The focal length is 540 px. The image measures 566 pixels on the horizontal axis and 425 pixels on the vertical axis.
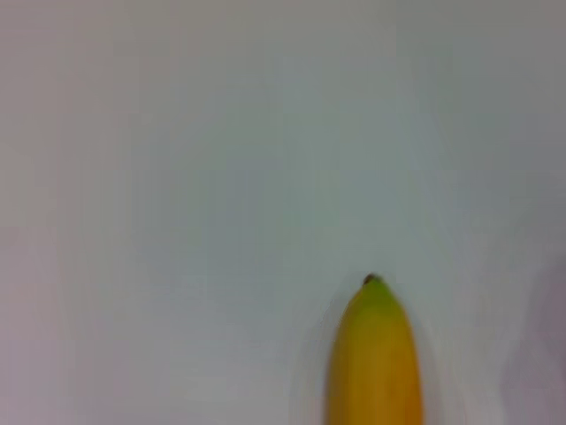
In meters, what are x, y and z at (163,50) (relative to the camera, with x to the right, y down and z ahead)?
(-0.076, -0.110, 0.363)

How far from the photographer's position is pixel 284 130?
318mm

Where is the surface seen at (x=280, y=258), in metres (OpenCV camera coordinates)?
(0.002, 0.023, 0.283)

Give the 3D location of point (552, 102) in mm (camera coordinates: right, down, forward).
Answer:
(164, -67, 324)

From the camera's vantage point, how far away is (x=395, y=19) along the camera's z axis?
362mm

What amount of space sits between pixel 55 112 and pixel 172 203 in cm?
10.8

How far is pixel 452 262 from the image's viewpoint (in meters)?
0.28

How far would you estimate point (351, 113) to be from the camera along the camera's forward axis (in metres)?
0.32

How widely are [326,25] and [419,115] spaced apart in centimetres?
9.7

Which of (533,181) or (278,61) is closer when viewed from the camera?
(533,181)

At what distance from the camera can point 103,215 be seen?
0.969ft

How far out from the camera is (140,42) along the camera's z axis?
36.8 centimetres

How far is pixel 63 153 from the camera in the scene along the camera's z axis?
32.0 centimetres

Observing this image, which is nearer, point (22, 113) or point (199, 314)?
point (199, 314)

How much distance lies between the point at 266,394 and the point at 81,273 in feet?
0.37

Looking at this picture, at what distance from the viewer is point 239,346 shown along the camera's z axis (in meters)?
0.27

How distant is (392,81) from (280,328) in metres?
0.17

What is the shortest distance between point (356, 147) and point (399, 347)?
11.7 centimetres

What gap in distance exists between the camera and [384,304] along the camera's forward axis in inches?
10.19

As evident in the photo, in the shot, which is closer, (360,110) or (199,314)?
(199,314)

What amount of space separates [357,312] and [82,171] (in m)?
0.17
